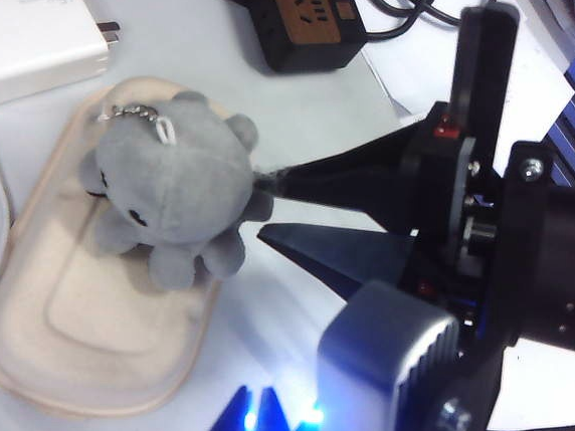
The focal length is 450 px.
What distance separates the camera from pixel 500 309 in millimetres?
154

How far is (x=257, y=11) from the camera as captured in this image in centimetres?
32.1

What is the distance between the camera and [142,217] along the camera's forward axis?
0.598 ft

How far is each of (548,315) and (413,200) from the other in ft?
0.207

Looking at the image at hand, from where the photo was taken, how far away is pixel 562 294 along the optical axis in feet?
0.503

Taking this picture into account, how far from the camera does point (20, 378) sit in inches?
7.50

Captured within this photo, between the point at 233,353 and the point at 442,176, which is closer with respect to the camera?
the point at 442,176

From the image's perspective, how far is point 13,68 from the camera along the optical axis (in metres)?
0.231

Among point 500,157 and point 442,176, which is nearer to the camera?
point 442,176

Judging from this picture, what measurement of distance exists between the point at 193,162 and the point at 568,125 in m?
0.830

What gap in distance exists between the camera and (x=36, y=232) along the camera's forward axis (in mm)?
213

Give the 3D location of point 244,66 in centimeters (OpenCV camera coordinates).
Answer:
(-3.0, -10.6, 32.4)

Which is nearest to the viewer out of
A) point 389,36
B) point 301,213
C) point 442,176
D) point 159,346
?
point 442,176

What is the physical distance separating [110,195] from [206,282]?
0.067 m

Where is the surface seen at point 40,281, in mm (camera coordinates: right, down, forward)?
(-105, 28, 199)

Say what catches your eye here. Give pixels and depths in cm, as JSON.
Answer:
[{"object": "octopus", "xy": [171, 186], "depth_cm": 17.2}, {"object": "white charger", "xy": [36, 39], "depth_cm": 23.8}, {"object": "tray", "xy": [71, 341], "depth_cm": 19.7}]

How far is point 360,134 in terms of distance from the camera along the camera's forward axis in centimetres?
35.5

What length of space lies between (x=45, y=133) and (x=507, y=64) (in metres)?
0.234
